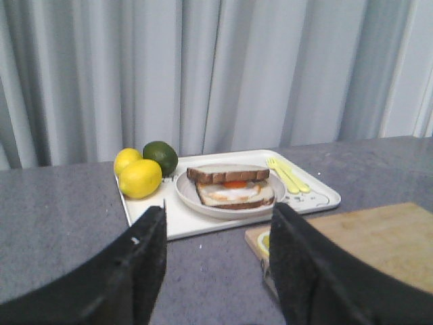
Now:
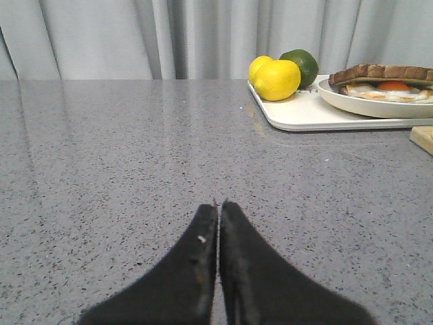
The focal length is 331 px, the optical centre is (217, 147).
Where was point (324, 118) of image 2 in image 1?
[180, 222]
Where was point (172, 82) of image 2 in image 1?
[33, 172]
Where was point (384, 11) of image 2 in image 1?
[230, 99]
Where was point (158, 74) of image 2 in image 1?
[17, 162]
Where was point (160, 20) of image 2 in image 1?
[16, 112]
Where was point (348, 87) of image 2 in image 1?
[200, 185]
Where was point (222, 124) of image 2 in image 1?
[86, 240]
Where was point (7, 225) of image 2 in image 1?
out of view
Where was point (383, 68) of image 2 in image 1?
[224, 174]
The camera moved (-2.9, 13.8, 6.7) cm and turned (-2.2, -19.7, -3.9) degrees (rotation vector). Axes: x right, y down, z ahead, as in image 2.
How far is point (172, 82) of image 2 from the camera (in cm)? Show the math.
Same point in image 1: (33, 172)
Lens distortion: small
Corrected for the turn = (33, 172) rotated by (2.2, 19.7, 3.9) degrees = (162, 150)
Parallax in y = 150 − 82 = 68 px
Pixels from centre = 150 − 147 = 3 px
Depth = (focal length × move down − pixels from centre × move ahead) / parallax = (331 × 13.8 − 3 × 6.7) / 68 = (4567.8 − 20.1) / 68 = 4547.7 / 68 = 66.9 cm
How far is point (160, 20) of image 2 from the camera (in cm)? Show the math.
Same point in image 1: (16, 112)
Lens distortion: small
Corrected for the turn = (16, 112) rotated by (2.2, 19.7, 3.9) degrees = (151, 96)
Parallax in y = 96 − 20 = 76 px
Pixels from centre = 96 − 147 = -51 px
Depth = (focal length × move down − pixels from centre × move ahead) / parallax = (331 × 13.8 − (-51) × 6.7) / 76 = (4567.8 − (-341.7)) / 76 = 4909.5 / 76 = 64.6 cm
